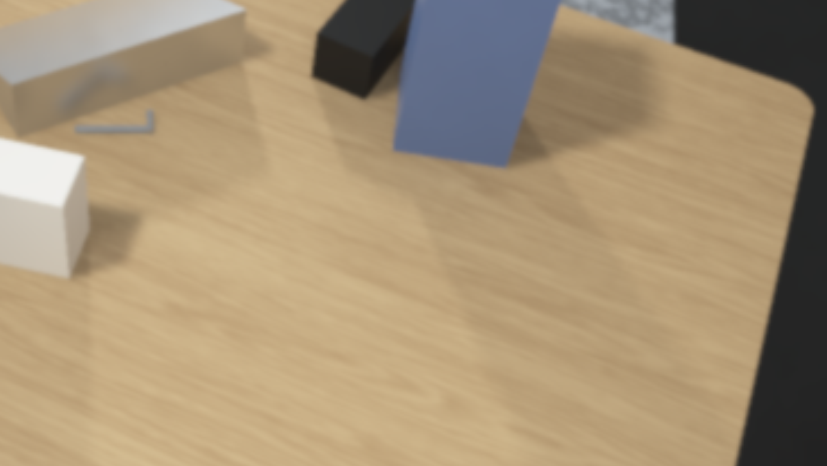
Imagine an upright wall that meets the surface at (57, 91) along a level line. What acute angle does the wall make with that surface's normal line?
90 deg.
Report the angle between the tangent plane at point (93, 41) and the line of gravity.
66 deg.
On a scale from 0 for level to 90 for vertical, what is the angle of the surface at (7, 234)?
90 deg.
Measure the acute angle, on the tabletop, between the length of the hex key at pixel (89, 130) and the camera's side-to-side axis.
9 deg.
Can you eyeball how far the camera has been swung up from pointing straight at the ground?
41 deg.
